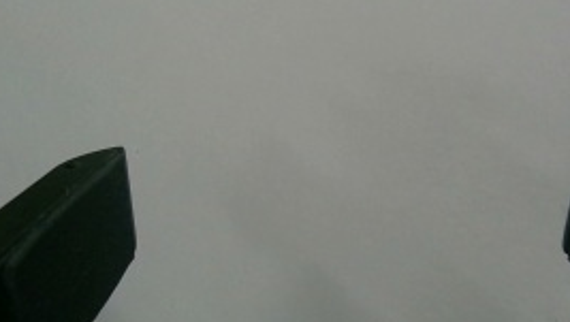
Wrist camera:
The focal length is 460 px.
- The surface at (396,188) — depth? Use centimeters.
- approximately 19.9cm
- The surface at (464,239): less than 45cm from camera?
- yes
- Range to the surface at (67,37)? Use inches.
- approximately 11.2in
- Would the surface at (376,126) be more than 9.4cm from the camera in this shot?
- yes
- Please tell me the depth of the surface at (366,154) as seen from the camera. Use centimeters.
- approximately 21.0cm
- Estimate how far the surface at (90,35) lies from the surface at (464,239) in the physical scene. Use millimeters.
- approximately 239mm
